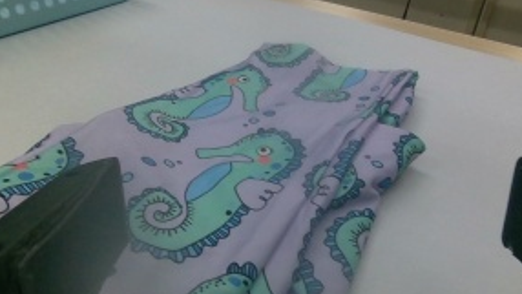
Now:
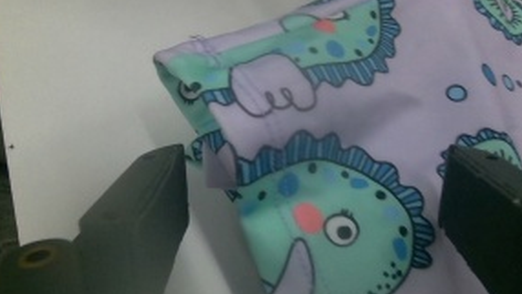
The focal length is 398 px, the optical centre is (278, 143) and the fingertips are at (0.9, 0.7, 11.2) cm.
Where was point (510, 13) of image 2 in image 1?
[169, 127]
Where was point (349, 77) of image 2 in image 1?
[37, 188]
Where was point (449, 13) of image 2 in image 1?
[118, 138]
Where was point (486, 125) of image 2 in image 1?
[146, 187]
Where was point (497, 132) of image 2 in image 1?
[154, 188]
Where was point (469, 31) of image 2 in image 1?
[135, 144]
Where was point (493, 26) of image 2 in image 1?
[153, 137]
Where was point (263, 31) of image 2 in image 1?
out of view
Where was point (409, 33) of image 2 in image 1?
[89, 155]
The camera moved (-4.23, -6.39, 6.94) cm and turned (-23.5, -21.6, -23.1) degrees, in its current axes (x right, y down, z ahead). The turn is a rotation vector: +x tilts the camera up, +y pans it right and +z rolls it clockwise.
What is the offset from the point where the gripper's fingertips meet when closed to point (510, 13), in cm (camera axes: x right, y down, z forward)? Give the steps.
Same point in image 1: (169, 127)
Lens distortion: small
Corrected for the turn = (169, 127) rotated by (23.5, 21.6, 23.1) degrees = (368, -60)
Disparity in x = 368 - 510 = -142 px
Pixels from centre = 368 - 278 = 90 px
Depth = (focal length · move right - pixels from centre · move ahead) / disparity = (398 · (-4.23) - 90 · 6.94) / (-142) = (-1683.54 - 624.6) / (-142) = -2308.14 / (-142) = 16.3 cm
Right of the camera = (x - centre x) · depth / focal length = (510 - 278) · 16.3 / 398 = 9.5 cm
Down from the camera = (y - centre y) · depth / focal length = (13 - 143) · 16.3 / 398 = -5.3 cm
From the fingertips = (right, down, depth) - fingertips = (9.5, -5.3, 16.3) - (0.9, 0.7, 11.2) = (8.6, -6.0, 5.1) cm
Between the fingers? no
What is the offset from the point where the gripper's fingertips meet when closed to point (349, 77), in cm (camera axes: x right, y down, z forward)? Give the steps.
Same point in image 1: (37, 188)
Lens distortion: small
Corrected for the turn = (37, 188) rotated by (23.5, 21.6, 23.1) degrees = (232, -37)
Disparity in x = 232 - 349 = -117 px
Pixels from centre = 232 - 278 = -46 px
Depth = (focal length · move right - pixels from centre · move ahead) / disparity = (398 · (-4.23) - (-46) · 6.94) / (-117) = (-1683.54 - (-319.24)) / (-117) = -1364.3 / (-117) = 11.7 cm
Right of the camera = (x - centre x) · depth / focal length = (349 - 278) · 11.7 / 398 = 2.1 cm
Down from the camera = (y - centre y) · depth / focal length = (77 - 143) · 11.7 / 398 = -1.9 cm
From the fingertips = (right, down, depth) - fingertips = (2.1, -1.9, 11.7) - (0.9, 0.7, 11.2) = (1.2, -2.6, 0.5) cm
Between the fingers? no
